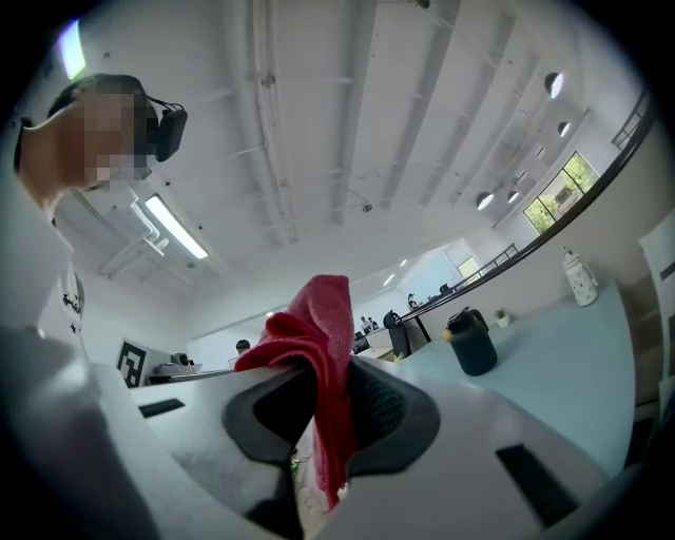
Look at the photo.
Operator: Estimate, in the real 3D scene, the distance from point (310, 176) to point (229, 340).
1. 6.48 m
2. 4.38 m
Robot: 2
Operator: Estimate, in the real 3D scene, the distance from point (442, 172) to point (470, 361).
1. 4.80 m
2. 10.20 m
Robot: 1
Operator: Estimate, in the real 3D scene, the distance from point (297, 222) to point (345, 175).
1. 2.46 m
2. 0.37 m
3. 0.69 m
4. 1.31 m
Robot: 4
Operator: distance from camera to point (229, 340)?
1. 0.81 m
2. 1.70 m
3. 3.59 m
4. 0.38 m
Robot: 3
Operator: How much farther off is point (442, 172) than point (310, 176)?
1. 3.25 m
2. 1.69 m
3. 0.88 m
4. 0.46 m
Robot: 3
Operator: What depth does the camera see point (470, 361) at?
1. 0.39 m
2. 0.18 m
3. 0.81 m
Robot: 1
Operator: Estimate depth: point (345, 175).
1. 4.95 m
2. 9.47 m
3. 2.59 m
Robot: 3
